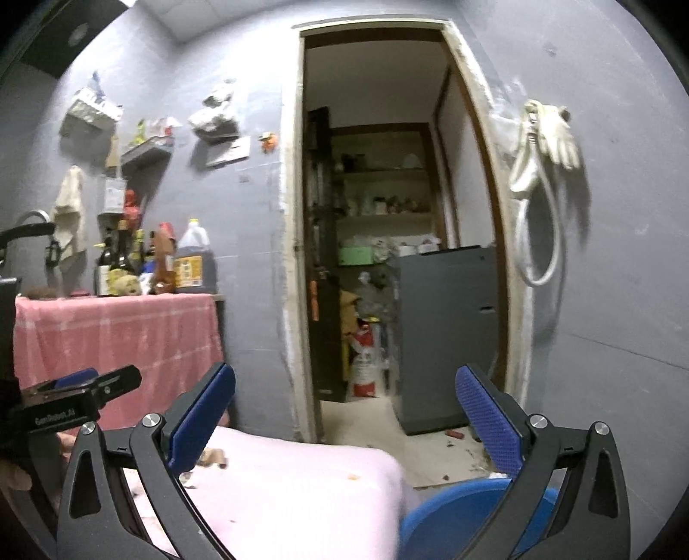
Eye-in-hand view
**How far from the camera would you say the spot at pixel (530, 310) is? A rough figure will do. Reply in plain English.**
26 inches, roughly.

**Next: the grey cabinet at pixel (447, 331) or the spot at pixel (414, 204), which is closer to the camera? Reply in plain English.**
The grey cabinet at pixel (447, 331), by the look of it.

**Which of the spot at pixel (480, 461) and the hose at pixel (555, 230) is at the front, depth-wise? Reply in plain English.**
The hose at pixel (555, 230) is nearer.

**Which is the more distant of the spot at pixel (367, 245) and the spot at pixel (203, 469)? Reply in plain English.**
The spot at pixel (367, 245) sits farther back.

